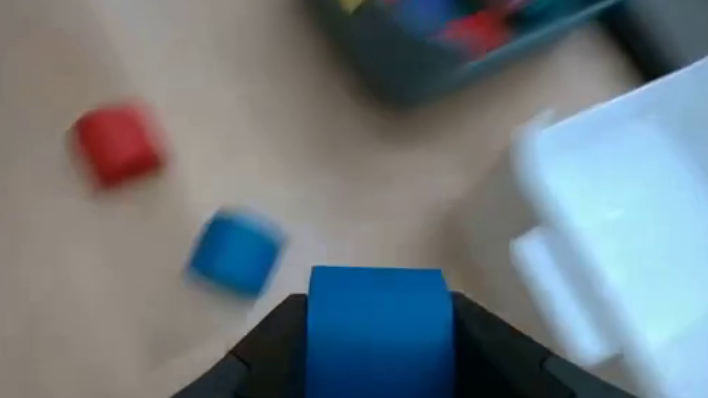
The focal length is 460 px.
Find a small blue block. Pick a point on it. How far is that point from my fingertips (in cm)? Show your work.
Where the fingertips would meet: at (373, 308), depth ≈ 10.9 cm
Small blue block: at (236, 253), depth ≈ 20.1 cm
Forward = object depth - fingertip depth = 20.1 - 10.9 = 9.2 cm
Right of the fingertips ≈ -5.1 cm
Down from the fingertips ≈ -0.8 cm
Distance = sqrt(forward^2 + right^2 + down^2) = sqrt(9.2^2 + (-5.1)^2 + (-0.8)^2) = 10.5 cm
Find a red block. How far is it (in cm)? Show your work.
Pixel: (116, 134)
Opposite edges: (104, 107), (131, 179)
Apparent size = sqrt((131 - 104)^2 + (179 - 107)^2) = 77 px
Physical size ≈ 3.4 cm
Distance = focal length * physical size / apparent size = 460 * 3.4 / 77 = 20.3 cm
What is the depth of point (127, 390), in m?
0.195
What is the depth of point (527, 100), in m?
0.284
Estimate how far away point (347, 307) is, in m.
0.090
